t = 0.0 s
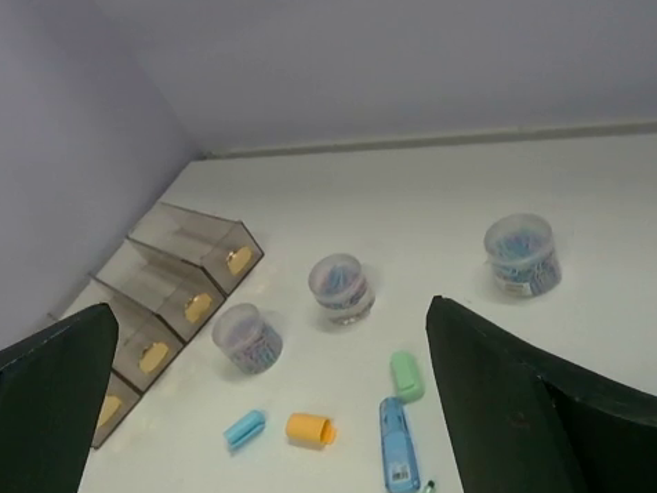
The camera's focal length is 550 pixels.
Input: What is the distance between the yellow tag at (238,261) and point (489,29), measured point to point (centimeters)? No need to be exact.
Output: about 40 cm
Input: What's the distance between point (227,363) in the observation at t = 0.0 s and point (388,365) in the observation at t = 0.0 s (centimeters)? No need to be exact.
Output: about 20 cm
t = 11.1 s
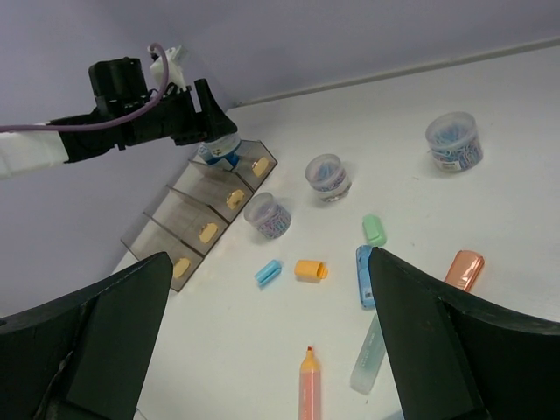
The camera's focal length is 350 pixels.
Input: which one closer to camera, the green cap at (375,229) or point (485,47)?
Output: the green cap at (375,229)
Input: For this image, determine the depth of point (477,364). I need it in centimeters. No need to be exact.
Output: about 7 cm
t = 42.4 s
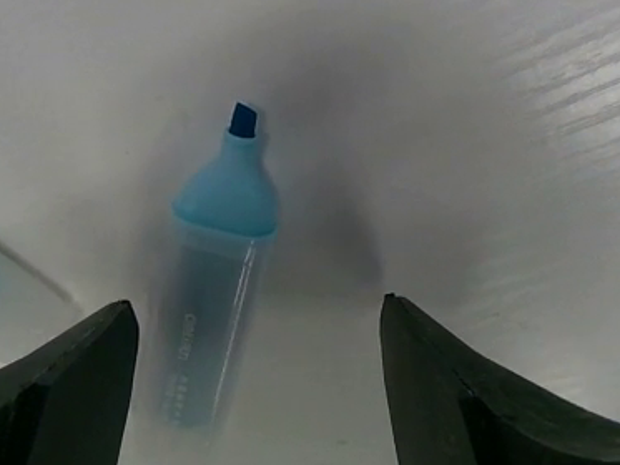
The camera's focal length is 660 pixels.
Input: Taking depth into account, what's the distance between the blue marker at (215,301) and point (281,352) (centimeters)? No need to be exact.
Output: about 3 cm
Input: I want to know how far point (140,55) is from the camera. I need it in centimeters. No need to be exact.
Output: about 13 cm
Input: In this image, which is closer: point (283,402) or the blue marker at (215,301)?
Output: the blue marker at (215,301)
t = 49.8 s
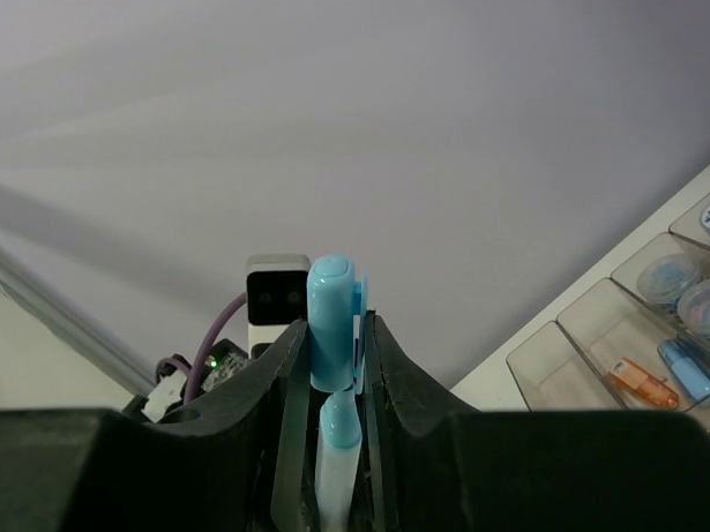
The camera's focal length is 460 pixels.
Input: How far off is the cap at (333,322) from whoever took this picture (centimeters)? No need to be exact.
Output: about 14 cm
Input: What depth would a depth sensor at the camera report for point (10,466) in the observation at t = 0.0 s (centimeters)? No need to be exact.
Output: about 9 cm
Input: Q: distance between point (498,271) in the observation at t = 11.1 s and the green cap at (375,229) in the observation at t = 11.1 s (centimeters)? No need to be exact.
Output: about 14 cm
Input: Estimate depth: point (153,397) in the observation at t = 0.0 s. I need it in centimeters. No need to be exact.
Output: about 63 cm
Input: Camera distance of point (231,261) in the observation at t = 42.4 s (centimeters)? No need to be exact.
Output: about 15 cm
